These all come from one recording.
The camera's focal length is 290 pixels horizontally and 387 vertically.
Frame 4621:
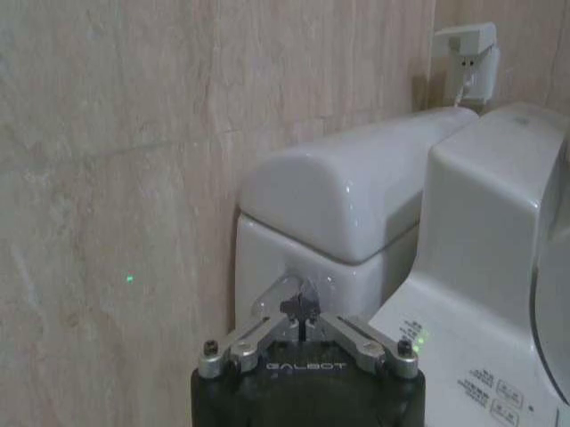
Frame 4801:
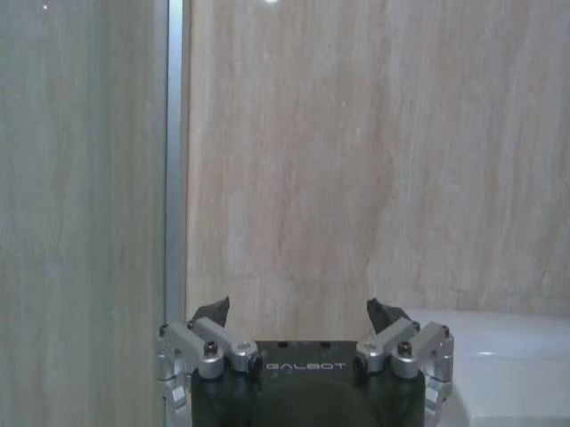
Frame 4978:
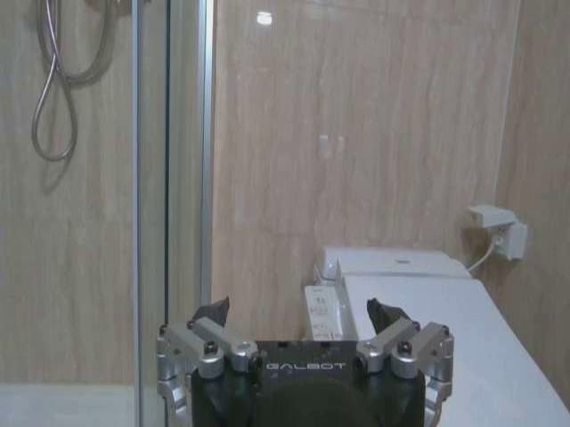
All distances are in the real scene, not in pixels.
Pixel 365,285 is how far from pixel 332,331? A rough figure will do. 12 centimetres
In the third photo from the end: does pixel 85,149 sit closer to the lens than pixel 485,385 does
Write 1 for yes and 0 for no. 0
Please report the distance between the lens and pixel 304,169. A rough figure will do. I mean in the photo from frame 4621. 25 centimetres
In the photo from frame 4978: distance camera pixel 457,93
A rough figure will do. 104 centimetres
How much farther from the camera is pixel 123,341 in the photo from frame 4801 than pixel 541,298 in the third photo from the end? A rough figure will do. 38 centimetres
